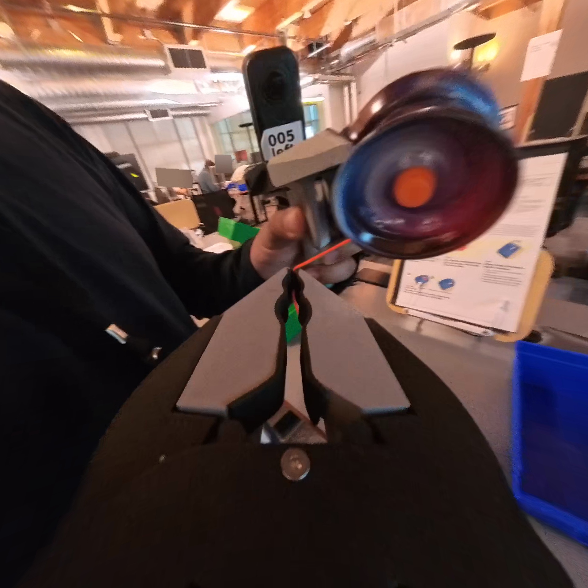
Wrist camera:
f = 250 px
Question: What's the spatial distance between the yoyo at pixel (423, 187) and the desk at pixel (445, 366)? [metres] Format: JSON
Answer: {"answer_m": 0.658}

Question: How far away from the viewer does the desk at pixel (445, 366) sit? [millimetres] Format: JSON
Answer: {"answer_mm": 612}

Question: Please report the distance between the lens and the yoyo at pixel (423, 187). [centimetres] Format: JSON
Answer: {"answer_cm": 8.6}

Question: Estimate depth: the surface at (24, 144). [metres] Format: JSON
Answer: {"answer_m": 0.209}

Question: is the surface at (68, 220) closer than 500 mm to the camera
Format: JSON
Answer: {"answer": true}

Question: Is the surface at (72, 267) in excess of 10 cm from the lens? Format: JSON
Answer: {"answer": true}

